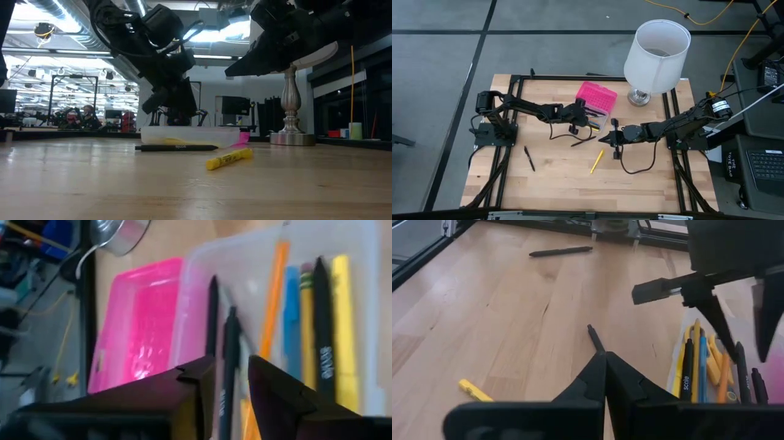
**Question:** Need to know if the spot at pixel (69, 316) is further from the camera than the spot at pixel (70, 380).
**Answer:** Yes

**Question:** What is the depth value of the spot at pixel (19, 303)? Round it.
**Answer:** 4.0 meters

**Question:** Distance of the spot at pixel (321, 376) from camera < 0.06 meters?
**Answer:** No

